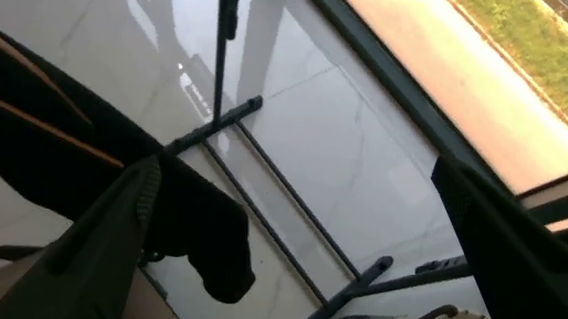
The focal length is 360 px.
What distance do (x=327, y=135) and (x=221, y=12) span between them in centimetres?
47.4

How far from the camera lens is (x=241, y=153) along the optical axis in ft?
3.226

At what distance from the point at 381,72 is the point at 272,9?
393 millimetres

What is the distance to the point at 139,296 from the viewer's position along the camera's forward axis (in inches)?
27.40

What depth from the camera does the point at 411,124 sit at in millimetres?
1037

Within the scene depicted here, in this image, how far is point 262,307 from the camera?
0.859 metres

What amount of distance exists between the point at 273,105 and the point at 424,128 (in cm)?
43.2

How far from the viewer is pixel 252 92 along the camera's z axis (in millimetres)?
1034

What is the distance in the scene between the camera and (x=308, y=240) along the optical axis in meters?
0.922

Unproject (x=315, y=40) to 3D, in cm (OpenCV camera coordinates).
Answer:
(9.5, -36.3, 110.2)

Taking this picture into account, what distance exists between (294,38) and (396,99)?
1.170 feet

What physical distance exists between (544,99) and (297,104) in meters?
2.055

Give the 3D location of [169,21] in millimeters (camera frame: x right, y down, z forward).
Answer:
(-343, -414, 1062)

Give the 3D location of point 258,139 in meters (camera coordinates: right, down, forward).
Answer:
(-0.073, -0.055, 0.994)

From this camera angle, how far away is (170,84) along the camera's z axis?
3.224 ft

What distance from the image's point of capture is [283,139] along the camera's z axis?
100.0 cm

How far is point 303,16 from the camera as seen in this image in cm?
112.5
